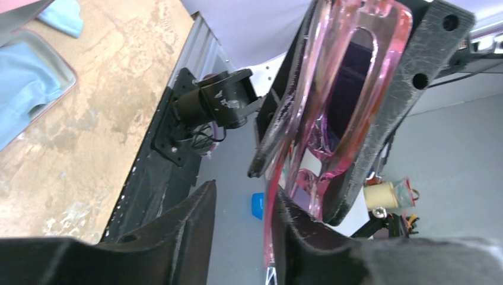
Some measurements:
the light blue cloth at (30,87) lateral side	Left.
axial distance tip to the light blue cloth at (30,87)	13.8 centimetres.
